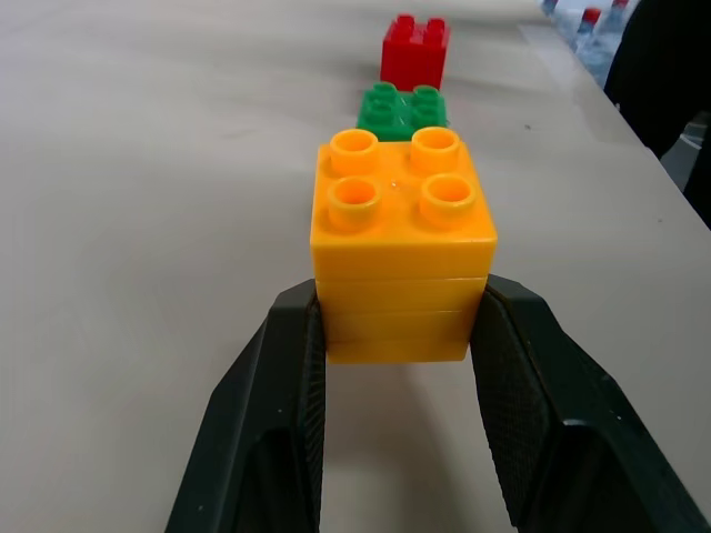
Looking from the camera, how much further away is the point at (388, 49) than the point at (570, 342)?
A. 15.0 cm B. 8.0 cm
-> A.
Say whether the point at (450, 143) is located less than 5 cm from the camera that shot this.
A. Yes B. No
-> B.
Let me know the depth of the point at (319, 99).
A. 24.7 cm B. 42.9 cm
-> A.
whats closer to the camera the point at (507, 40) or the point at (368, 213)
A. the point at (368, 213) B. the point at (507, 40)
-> A.
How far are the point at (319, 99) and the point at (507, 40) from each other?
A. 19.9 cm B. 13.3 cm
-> A.
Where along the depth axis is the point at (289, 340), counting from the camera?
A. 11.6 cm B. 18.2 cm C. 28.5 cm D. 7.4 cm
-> D.
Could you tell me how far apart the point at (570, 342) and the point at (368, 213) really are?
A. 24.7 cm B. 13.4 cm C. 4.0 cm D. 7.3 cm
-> C.
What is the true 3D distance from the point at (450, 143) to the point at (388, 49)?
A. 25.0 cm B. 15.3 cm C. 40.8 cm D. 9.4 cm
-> B.
